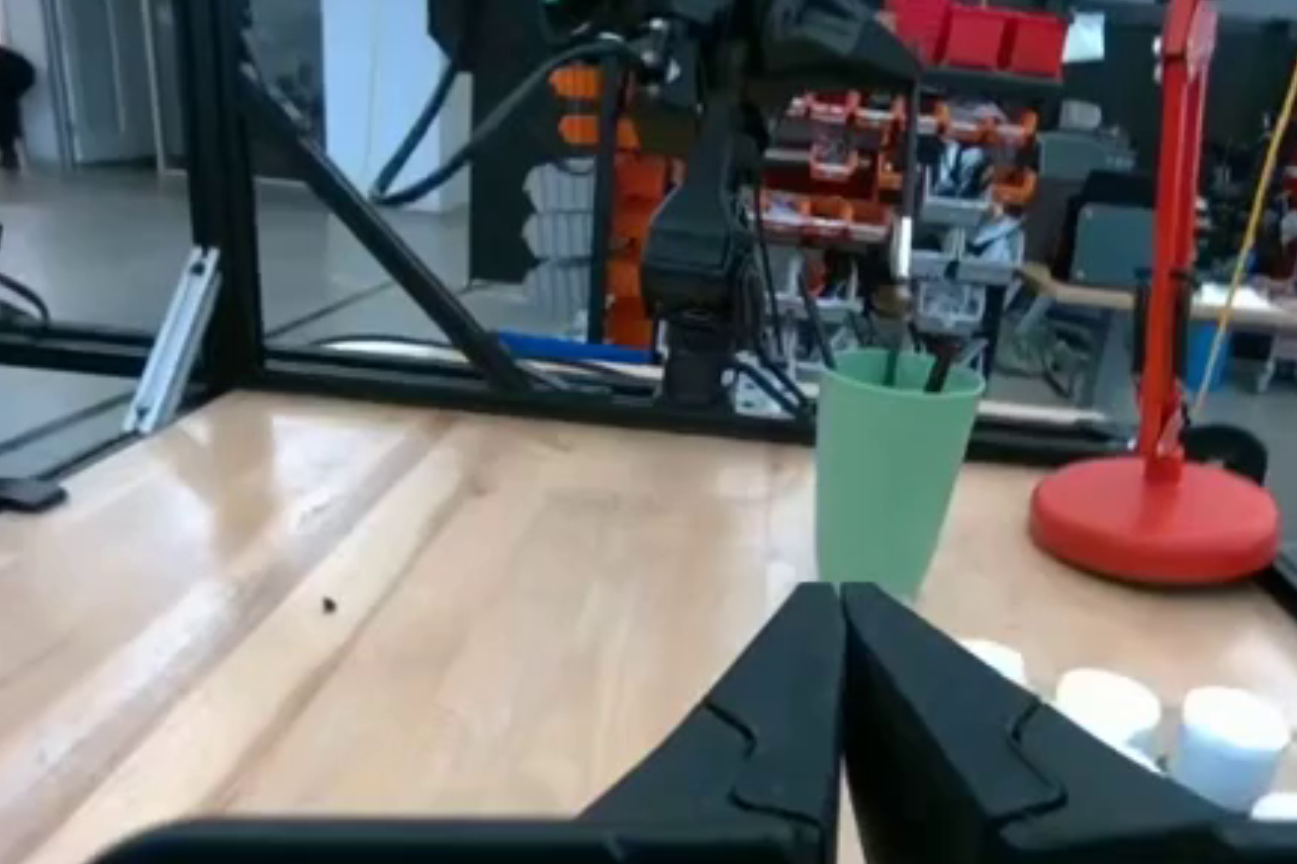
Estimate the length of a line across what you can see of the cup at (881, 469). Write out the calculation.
True span ≈ 7.2 cm
Endpoints: (816, 449), (950, 490)
Span in the image = √((950 - 816)² + (490 - 449)²) = 140 px
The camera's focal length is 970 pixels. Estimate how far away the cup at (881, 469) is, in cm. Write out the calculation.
Distance = focal length × true span / span in the image = 970 × 7.2 / 140 = 49.9 cm
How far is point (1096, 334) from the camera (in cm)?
260.4
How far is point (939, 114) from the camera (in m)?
2.114
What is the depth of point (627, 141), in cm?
250.2
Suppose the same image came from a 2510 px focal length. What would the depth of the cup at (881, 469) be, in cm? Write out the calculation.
Distance = focal length × true span / span in the image = 2510 × 7.2 / 140 = 129.1 cm
